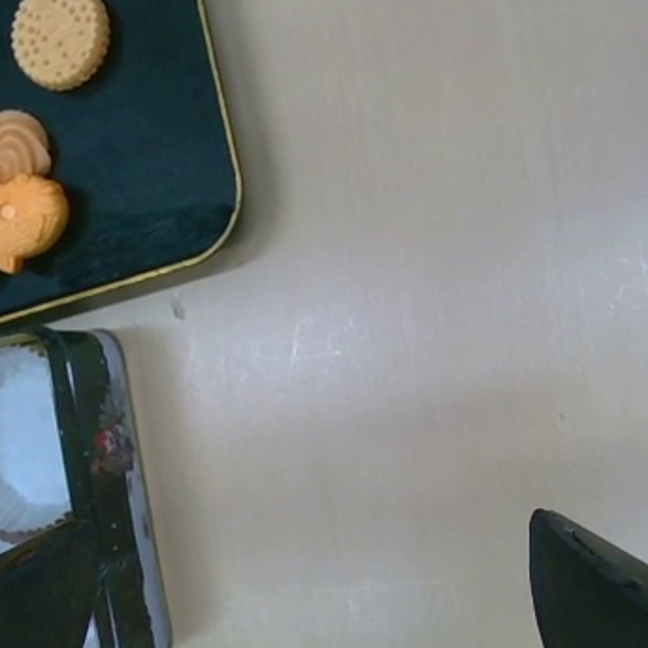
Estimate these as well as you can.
In image coordinates, the gripper lies on the following side of the tray near (147, 168): right.
To reach the tray near (147, 168), the paper cup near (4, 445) would have to move horizontally in the image, toward the right.
The paper cup is the target; the vertical direction the tray near (147, 168) needs to travel in the image is down.
